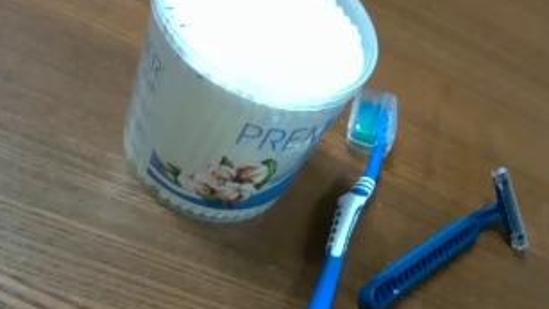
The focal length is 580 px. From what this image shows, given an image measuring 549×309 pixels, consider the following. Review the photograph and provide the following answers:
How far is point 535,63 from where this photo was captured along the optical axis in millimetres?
421

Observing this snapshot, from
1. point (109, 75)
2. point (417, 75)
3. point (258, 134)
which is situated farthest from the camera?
point (417, 75)

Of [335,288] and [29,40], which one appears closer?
[335,288]

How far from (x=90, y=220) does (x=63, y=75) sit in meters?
0.073

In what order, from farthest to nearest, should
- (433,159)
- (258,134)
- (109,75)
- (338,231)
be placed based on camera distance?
(433,159) > (109,75) > (338,231) > (258,134)

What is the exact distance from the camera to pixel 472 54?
1.296ft

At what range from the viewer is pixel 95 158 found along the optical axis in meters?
0.240

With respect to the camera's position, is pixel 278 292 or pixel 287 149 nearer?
pixel 287 149

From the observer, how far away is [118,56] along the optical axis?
0.913ft

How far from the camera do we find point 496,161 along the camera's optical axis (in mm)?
333

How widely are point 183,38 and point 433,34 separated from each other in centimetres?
25.0

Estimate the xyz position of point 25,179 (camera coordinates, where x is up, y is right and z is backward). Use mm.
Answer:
(-10, -93, -223)

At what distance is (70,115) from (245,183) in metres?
0.084

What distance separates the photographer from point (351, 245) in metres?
0.259

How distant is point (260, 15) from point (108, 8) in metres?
0.120

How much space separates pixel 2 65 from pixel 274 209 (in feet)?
0.421

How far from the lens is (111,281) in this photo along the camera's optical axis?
21.0 centimetres

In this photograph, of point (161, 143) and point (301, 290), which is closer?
point (161, 143)

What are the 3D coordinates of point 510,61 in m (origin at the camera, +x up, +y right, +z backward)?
(0.066, 0.167, -0.409)

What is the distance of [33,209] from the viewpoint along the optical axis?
0.217m

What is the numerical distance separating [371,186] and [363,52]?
0.075 metres

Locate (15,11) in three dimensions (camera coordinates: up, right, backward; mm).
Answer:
(63, -115, -272)

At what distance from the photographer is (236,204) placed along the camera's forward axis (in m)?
0.231
